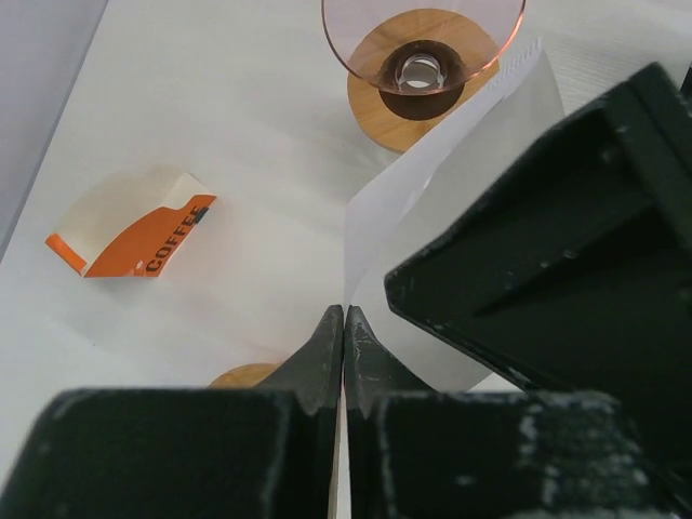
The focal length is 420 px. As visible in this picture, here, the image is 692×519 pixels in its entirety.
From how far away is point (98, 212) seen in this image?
404 mm

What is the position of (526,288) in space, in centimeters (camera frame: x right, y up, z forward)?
(4.0, -0.6, 9.6)

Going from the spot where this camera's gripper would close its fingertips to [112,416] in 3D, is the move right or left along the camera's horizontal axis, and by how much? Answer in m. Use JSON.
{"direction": "left", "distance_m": 0.017}

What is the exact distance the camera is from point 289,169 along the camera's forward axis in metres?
0.501

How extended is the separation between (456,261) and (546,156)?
3.4cm

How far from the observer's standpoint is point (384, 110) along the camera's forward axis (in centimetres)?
33.9

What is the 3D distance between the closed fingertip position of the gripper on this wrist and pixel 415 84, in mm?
244

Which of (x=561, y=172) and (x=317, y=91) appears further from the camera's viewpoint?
(x=317, y=91)

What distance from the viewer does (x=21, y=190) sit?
1.852 ft

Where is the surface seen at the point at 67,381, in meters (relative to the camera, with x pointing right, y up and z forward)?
(-0.359, -0.150, 0.532)

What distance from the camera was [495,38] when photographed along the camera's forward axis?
315 millimetres

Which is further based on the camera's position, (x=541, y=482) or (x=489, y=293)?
(x=489, y=293)

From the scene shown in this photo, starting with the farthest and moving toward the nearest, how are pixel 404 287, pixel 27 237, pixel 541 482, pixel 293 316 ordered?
pixel 27 237
pixel 293 316
pixel 404 287
pixel 541 482

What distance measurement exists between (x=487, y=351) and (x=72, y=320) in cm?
58.7

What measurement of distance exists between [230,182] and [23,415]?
405 millimetres

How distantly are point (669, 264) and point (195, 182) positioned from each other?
51.4cm

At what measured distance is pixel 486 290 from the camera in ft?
0.339

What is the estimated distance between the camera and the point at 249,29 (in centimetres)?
52.5

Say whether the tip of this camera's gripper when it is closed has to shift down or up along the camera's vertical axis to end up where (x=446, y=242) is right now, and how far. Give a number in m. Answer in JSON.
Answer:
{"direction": "up", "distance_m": 0.023}

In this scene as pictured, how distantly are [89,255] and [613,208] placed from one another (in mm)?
428

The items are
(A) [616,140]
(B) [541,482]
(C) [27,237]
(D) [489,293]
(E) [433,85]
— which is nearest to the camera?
(B) [541,482]

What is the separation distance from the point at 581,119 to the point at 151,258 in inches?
19.12

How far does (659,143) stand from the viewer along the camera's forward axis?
0.233ft

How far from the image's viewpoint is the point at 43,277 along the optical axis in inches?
21.68

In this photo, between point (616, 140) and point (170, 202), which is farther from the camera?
point (170, 202)

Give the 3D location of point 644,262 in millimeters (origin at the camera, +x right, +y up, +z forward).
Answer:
(56, 0, 80)

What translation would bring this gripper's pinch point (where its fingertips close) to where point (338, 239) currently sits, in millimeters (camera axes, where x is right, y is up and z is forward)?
(-10, 45, 336)
